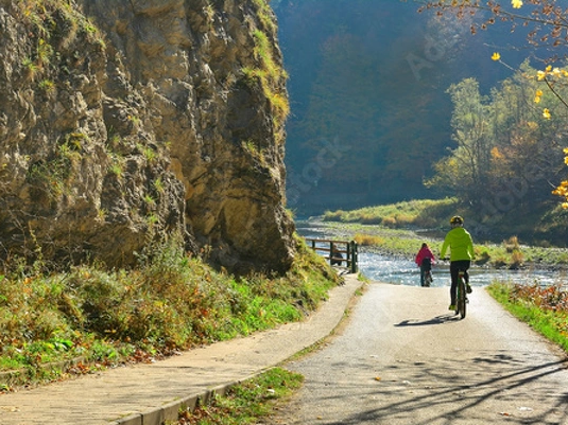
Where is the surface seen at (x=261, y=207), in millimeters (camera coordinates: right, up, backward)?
(-538, 128, -17288)

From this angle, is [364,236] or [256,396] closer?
[256,396]

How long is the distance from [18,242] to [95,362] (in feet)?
7.96

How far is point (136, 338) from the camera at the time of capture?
972cm

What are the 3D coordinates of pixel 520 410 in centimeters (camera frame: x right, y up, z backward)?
(228, -191, -687)

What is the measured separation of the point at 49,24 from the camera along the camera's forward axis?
11033mm

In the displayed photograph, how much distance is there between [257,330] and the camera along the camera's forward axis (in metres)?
13.0

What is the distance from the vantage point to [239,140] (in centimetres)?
1729

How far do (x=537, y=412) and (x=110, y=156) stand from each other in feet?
26.4

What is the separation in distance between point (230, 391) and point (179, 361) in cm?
201

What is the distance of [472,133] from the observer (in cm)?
6986

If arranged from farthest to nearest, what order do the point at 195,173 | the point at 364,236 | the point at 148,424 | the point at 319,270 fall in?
the point at 364,236, the point at 319,270, the point at 195,173, the point at 148,424

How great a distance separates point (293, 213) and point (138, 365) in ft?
42.9

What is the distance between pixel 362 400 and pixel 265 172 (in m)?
10.7

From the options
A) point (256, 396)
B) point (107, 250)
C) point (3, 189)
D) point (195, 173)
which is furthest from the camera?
point (195, 173)

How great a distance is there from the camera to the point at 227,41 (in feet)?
58.6

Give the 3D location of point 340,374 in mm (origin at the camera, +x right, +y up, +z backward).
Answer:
(690, -1991, -8774)

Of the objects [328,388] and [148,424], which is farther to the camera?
[328,388]

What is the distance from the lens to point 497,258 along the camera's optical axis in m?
41.1

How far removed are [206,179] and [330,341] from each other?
5430 mm

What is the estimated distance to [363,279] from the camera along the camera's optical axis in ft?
86.4

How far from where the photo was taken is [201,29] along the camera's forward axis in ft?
54.6
